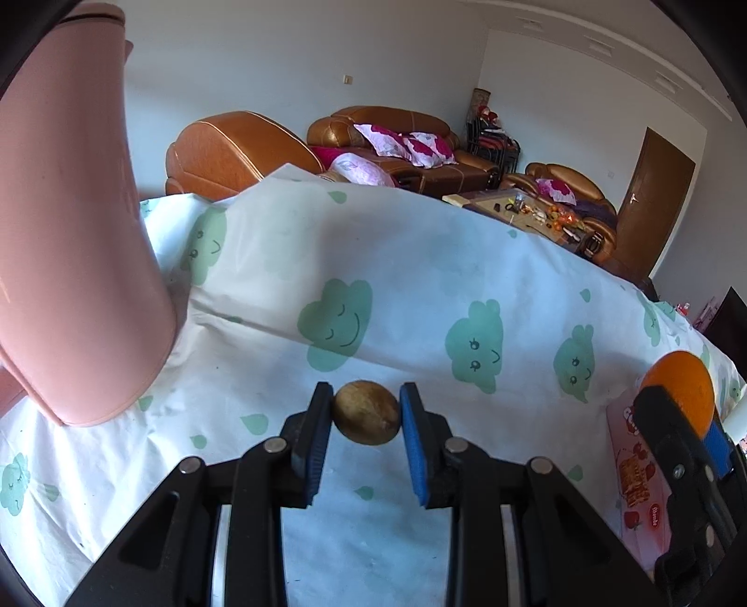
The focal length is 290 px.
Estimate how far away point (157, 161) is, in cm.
130.1
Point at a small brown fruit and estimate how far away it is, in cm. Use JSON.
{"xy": [367, 411], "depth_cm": 10.3}
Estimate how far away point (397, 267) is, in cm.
18.3
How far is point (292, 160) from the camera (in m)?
0.85
